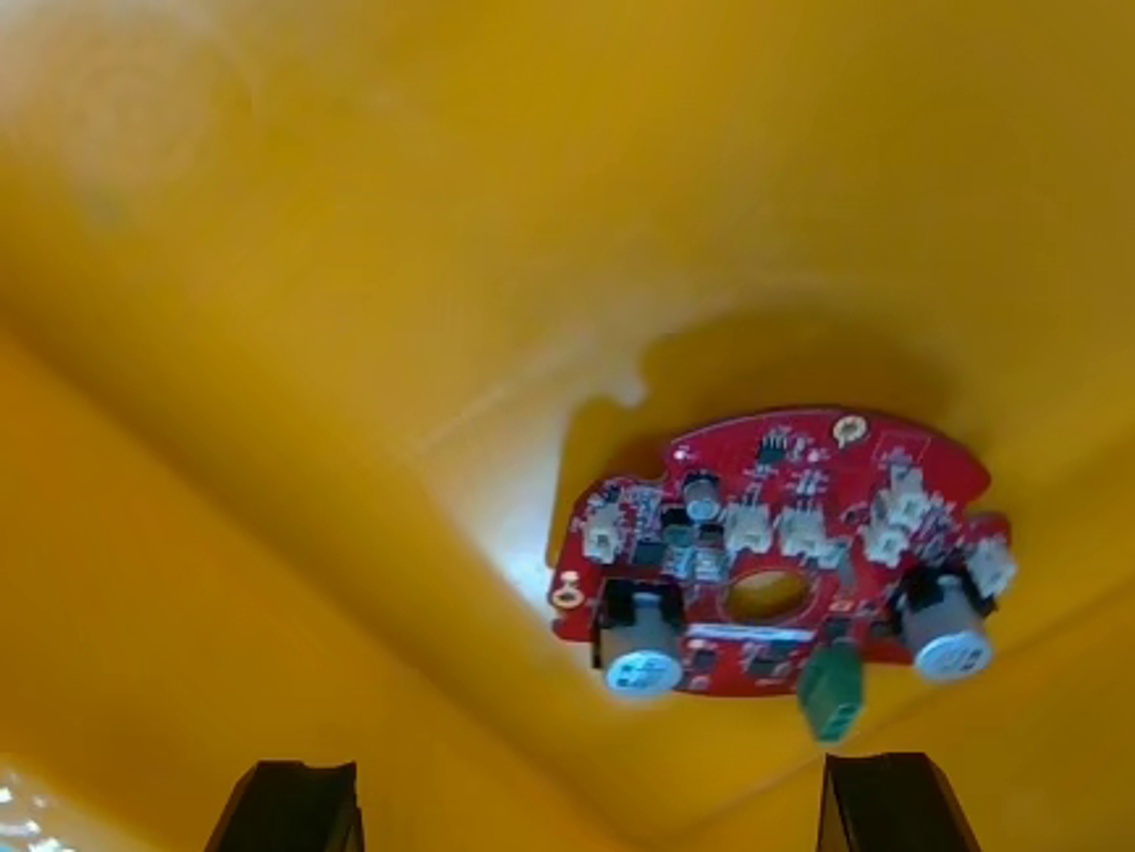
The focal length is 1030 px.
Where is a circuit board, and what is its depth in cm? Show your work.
Location: (845, 509)
Opposite edges: (552, 589), (997, 515)
Size in pixels = √((997 - 552)² + (589 - 515)²) = 451 px
Physical size ≈ 9.2 cm
Distance = focal length · physical size / size in pixels = 1030 · 9.2 / 451 = 21.0 cm
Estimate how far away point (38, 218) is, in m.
0.174
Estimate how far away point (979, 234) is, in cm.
19.0
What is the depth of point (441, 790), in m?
0.215
